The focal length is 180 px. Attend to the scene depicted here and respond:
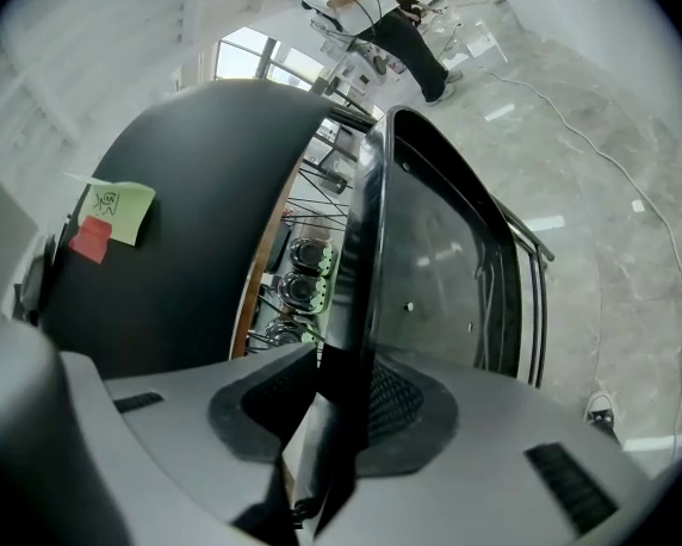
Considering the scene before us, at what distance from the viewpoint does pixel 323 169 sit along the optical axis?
6.419 ft

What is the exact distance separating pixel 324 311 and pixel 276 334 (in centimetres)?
43.6

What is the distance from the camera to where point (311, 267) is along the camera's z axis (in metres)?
1.492

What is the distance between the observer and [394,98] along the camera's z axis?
157.3 centimetres

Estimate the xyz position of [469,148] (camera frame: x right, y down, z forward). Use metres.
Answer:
(0.726, -0.670, 0.748)

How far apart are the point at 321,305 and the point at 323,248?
482 mm

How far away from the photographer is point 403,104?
54.21 inches

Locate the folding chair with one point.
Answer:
[196,229]

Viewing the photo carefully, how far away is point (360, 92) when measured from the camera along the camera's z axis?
8.053 ft

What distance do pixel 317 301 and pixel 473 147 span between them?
1468mm

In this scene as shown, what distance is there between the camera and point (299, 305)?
1.422 meters

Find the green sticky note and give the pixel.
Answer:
(115,213)

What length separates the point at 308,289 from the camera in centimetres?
142.9

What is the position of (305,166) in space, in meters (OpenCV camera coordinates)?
(-0.426, -1.307, 1.959)

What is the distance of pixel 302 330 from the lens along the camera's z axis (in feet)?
4.603
